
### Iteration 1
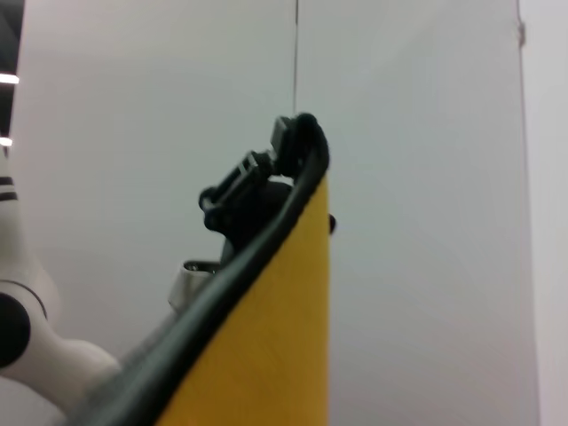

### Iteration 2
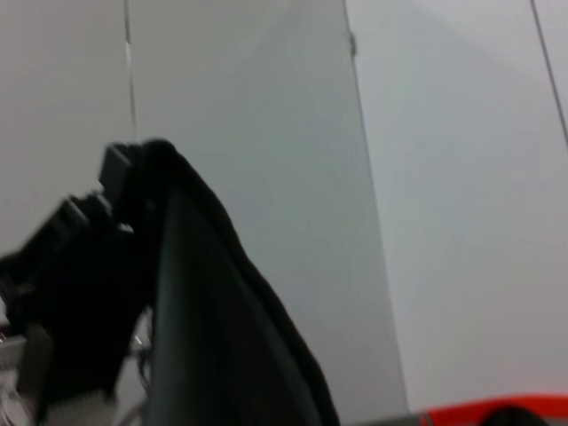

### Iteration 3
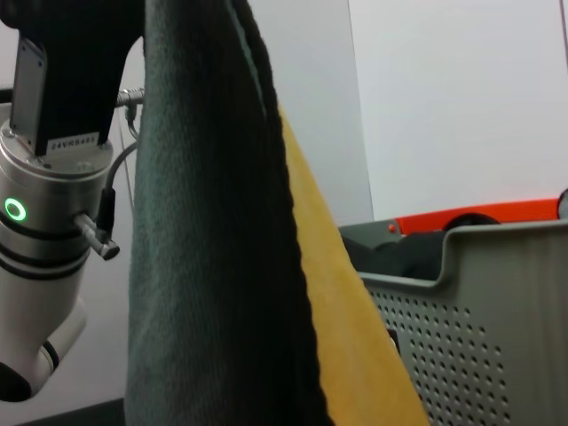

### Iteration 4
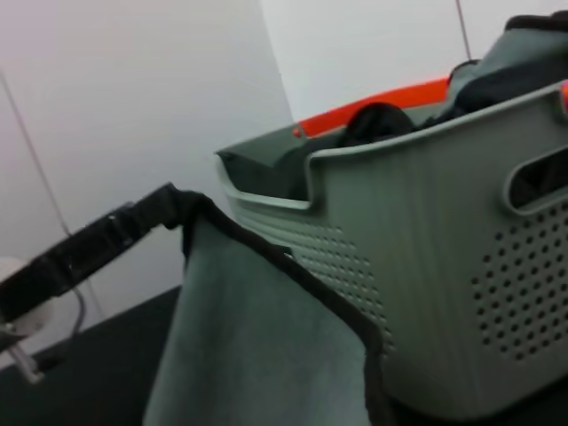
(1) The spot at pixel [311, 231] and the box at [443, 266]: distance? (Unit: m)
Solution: They're about 0.105 m apart.
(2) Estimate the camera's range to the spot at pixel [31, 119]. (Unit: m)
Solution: It's 0.693 m away.
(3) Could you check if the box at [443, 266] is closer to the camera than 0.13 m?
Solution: no
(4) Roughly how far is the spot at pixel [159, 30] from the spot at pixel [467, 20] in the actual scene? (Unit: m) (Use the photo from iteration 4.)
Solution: Looks like 0.416 m.
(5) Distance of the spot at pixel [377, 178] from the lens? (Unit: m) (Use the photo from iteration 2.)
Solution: I'd estimate 0.908 m.
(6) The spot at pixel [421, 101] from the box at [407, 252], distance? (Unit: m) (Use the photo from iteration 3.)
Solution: About 0.401 m.
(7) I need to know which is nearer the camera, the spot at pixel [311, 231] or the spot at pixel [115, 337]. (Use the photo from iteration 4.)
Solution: The nearer one is the spot at pixel [311, 231].
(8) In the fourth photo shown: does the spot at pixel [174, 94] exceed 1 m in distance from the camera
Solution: no
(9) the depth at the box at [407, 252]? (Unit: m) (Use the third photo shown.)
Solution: It's 0.433 m away.
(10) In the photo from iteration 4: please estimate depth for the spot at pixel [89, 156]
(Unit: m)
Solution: The spot at pixel [89, 156] sits about 0.731 m away.
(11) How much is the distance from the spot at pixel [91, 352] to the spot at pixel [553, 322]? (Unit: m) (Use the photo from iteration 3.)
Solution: That's roughly 0.580 m.
